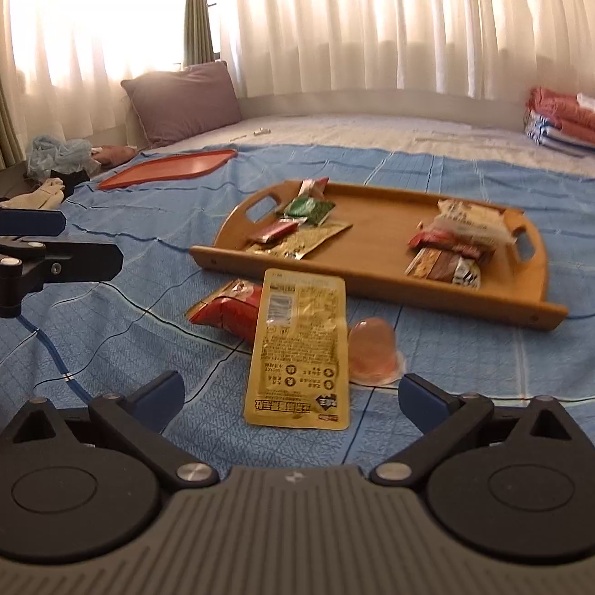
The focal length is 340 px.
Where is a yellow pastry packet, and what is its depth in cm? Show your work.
Pixel: (298, 376)
Edges: (254, 346), (347, 353)
Size in pixels = √((347 - 254)² + (353 - 346)²) = 93 px
True size ≈ 6.3 cm
Depth = focal length · true size / size in pixels = 340 · 6.3 / 93 = 23.0 cm
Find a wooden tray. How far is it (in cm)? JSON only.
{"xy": [371, 255], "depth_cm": 35.0}
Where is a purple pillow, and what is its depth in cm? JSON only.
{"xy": [175, 106], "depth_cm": 133.1}
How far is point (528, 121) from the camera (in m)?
1.159
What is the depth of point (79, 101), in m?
1.013
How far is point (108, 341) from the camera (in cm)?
26.7
